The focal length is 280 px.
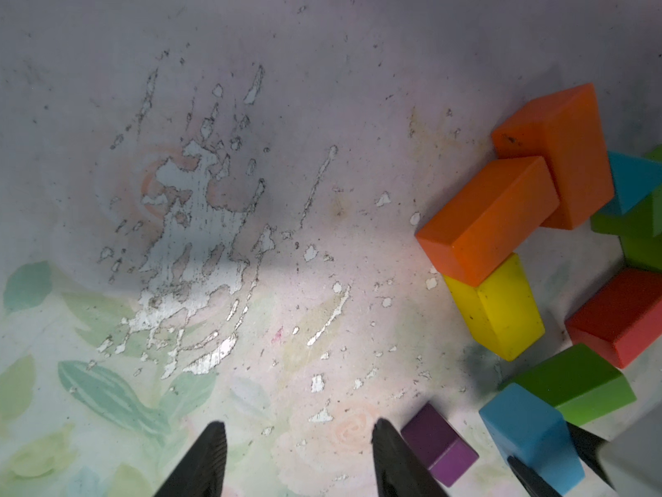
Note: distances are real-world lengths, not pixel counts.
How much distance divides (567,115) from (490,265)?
0.233 ft

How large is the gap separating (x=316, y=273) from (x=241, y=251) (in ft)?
0.136

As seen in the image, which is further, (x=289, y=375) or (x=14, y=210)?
(x=289, y=375)

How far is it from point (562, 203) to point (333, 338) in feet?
0.446

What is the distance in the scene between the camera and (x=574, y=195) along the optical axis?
156 millimetres

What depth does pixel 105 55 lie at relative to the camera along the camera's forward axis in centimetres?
10.1

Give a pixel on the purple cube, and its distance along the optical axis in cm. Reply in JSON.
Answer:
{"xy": [436, 443], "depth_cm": 17.8}

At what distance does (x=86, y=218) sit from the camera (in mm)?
109

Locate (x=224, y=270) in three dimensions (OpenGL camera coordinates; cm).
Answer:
(-5.3, -1.1, -13.3)

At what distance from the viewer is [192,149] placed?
0.117 meters

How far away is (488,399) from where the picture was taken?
0.719ft

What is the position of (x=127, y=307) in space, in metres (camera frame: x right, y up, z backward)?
(-0.097, -0.026, -0.122)

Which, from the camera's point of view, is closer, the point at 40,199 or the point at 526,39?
the point at 40,199

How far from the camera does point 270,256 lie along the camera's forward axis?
0.139 meters

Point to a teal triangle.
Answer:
(636, 181)

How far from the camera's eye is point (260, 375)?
15.2 cm

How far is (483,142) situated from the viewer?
0.166m

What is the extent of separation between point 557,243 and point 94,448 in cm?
30.2
